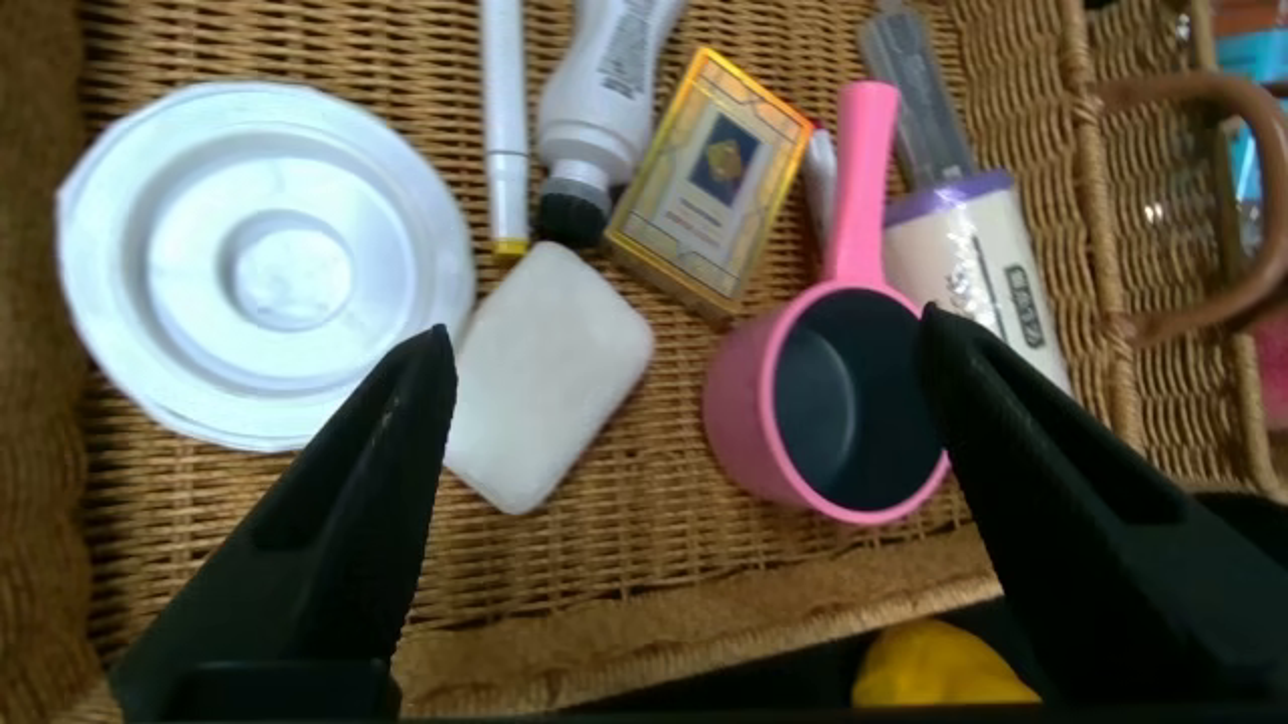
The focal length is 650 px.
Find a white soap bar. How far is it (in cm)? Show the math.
Location: (556, 352)
Edges: (457, 474), (607, 282)
Size in pixels = √((607 − 457)² + (474 − 282)²) = 244 px
Actual size ≈ 8.4 cm
Distance = focal length × actual size / size in pixels = 650 × 8.4 / 244 = 22.4 cm
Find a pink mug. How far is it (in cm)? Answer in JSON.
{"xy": [816, 415], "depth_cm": 28.7}
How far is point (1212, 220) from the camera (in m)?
0.331
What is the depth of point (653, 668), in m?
0.190
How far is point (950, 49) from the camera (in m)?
0.348
